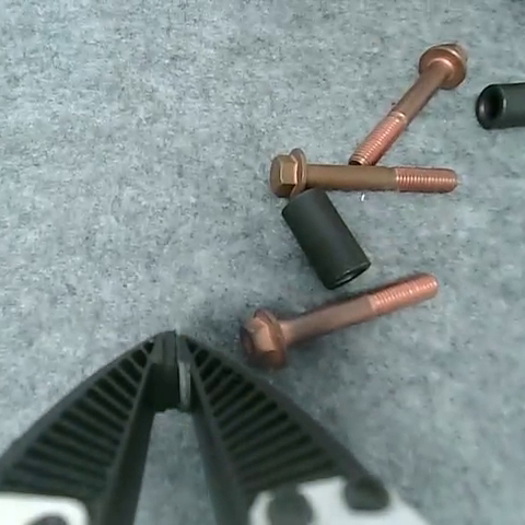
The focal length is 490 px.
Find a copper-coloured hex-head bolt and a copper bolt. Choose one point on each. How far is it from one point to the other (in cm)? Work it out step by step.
Copper-coloured hex-head bolt: at (442, 62), depth ≈ 21.5 cm
Copper bolt: at (293, 175), depth ≈ 18.4 cm
Offset across the image ≈ 8.8 cm
Depth offset = 21.5 - 18.4 = 3.1 cm
Distance = sqrt(offset across the image^2 + depth offset^2) = sqrt(8.8^2 + 3.1^2) = 9.3 cm
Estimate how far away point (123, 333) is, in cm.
17.2
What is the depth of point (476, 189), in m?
0.205
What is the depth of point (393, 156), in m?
0.209
